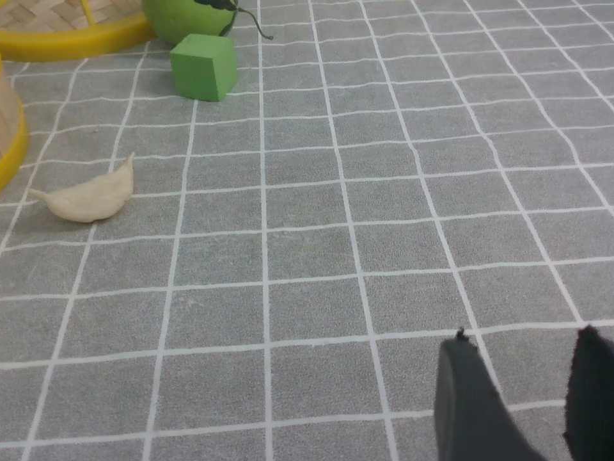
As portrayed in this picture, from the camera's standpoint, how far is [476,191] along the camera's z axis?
0.34 metres

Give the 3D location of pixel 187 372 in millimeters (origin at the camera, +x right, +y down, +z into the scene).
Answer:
(-53, 63, 254)

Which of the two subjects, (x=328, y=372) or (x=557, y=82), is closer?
(x=328, y=372)

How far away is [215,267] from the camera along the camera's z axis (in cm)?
30.2

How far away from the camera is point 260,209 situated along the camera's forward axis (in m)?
0.34

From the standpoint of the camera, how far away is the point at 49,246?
31.6cm

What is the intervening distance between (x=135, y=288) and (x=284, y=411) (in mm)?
104

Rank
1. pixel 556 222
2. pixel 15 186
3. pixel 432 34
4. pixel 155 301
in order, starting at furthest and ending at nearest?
pixel 432 34 → pixel 15 186 → pixel 556 222 → pixel 155 301

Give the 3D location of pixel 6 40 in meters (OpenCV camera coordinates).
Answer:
(-0.246, -0.156, 0.475)

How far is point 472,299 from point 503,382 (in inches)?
1.83

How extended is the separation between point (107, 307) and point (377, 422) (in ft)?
0.47

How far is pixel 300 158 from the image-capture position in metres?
0.37

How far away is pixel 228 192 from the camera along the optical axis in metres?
0.35

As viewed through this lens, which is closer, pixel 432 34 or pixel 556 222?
pixel 556 222

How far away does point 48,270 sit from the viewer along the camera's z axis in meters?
0.30

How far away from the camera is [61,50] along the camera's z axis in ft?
1.56

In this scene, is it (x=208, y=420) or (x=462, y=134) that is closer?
(x=208, y=420)

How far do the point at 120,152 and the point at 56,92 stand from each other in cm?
10.5

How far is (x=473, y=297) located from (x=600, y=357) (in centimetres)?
18.6

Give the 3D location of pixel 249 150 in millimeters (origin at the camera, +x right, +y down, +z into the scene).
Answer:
(-37, -53, 379)

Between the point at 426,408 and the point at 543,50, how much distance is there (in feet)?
1.13

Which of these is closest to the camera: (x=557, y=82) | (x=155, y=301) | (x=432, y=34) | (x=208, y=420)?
(x=208, y=420)

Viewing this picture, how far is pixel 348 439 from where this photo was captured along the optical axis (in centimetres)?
23.0
